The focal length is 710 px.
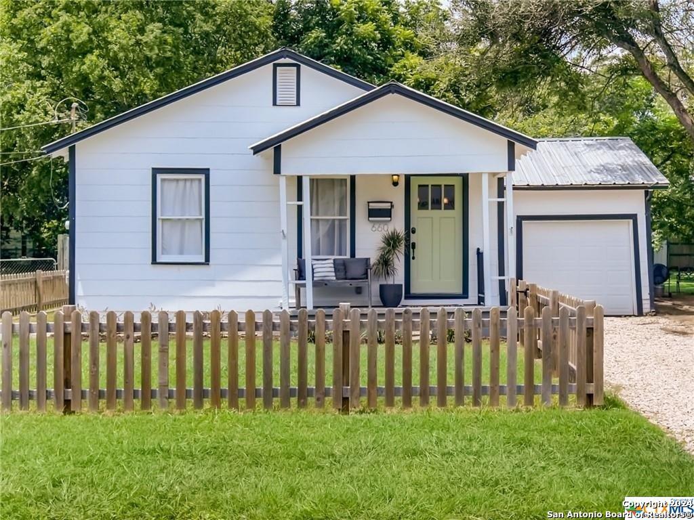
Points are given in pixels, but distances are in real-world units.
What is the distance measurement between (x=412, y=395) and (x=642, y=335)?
24.2 feet

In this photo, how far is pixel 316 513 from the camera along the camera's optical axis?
14.3ft

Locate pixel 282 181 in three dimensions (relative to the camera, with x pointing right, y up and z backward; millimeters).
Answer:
(-1140, 1391, -12422)

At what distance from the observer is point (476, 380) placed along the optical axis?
6.72m

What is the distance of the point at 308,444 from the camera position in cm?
550

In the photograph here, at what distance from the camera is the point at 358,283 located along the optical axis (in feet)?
42.2

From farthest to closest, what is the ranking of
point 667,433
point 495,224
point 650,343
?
point 495,224 > point 650,343 > point 667,433

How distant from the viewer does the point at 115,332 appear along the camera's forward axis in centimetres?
672

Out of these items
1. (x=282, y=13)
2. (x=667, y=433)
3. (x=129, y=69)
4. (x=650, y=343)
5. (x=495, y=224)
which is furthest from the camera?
(x=282, y=13)

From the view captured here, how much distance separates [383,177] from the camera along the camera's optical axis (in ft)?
44.7

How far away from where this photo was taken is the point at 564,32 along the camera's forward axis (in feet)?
54.9

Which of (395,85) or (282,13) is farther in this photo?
(282,13)

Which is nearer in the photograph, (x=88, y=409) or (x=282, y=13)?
(x=88, y=409)

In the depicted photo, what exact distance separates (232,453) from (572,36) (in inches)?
578

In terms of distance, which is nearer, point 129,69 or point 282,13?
point 129,69

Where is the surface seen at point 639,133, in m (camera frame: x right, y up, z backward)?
(9.34, 4.06, -22.53)

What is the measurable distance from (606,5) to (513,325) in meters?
11.5

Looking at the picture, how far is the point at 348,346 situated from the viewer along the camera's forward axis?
21.9 feet

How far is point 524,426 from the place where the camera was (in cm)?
602

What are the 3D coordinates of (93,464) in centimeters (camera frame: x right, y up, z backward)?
(-183, -148, -509)

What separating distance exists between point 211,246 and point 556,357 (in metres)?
7.55

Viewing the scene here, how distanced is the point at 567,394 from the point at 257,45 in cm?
2393

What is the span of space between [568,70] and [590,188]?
4.01 metres
